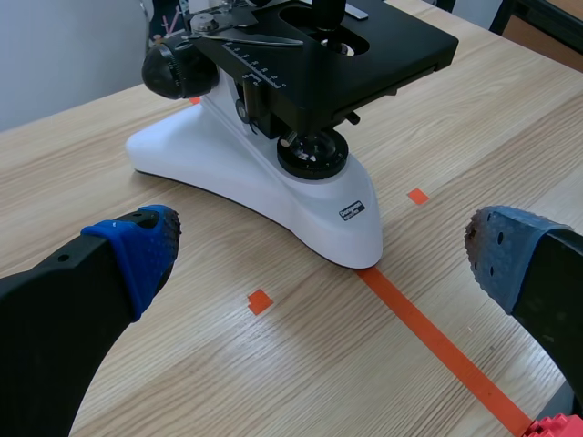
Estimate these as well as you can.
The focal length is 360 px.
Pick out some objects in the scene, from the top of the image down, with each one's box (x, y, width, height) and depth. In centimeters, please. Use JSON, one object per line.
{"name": "white and black microscope", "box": [127, 0, 330, 269], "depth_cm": 21.7}
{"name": "orange tape", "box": [408, 188, 21, 17], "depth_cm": 40.4}
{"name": "orange tape", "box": [356, 268, 176, 169], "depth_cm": 28.4}
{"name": "orange tape", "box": [248, 290, 25, 25], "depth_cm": 32.2}

